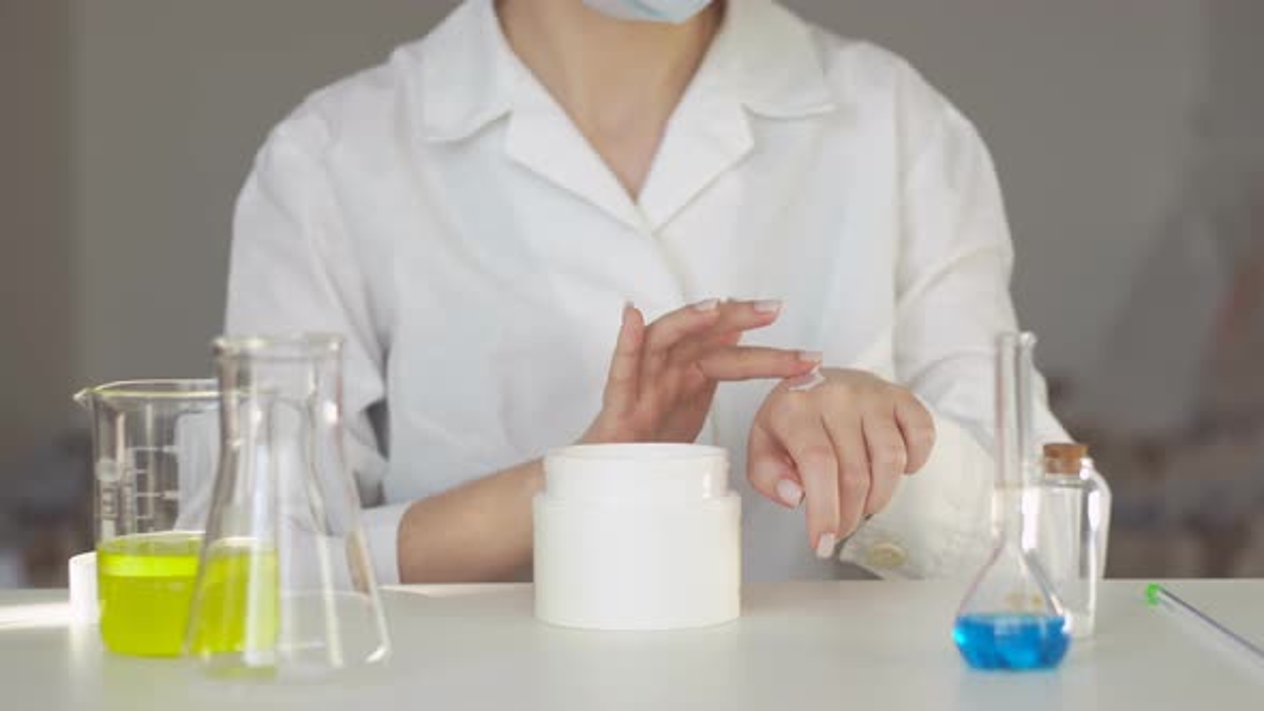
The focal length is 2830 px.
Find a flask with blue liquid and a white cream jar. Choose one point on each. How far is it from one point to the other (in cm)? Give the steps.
Flask with blue liquid: pixel (1014, 564), depth ≈ 118.3 cm
White cream jar: pixel (637, 538), depth ≈ 124.3 cm
Gap across the image ≈ 15.8 cm
Depth gap = 124.3 − 118.3 = 6.0 cm
Total distance = √(gap across the image² + depth gap²) = √(15.8² + 6.0²) = 16.9 cm
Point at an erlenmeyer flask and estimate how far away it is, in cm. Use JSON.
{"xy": [286, 521], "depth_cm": 115.6}
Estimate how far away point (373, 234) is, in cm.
168.7
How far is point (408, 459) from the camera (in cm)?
168.8
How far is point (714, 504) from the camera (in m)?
1.259
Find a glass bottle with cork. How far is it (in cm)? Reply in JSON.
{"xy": [1074, 530], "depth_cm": 125.1}
